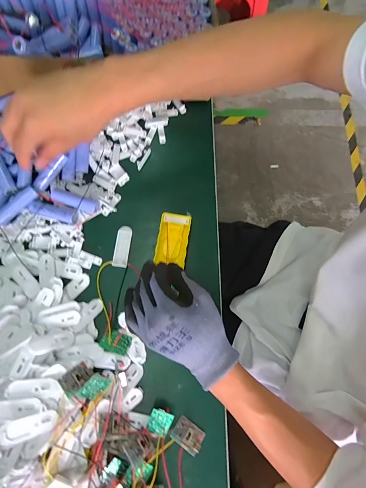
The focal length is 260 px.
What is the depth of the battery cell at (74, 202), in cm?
37.5
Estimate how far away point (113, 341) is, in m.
0.332
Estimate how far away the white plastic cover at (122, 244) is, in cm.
37.2
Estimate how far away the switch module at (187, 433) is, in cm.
31.7
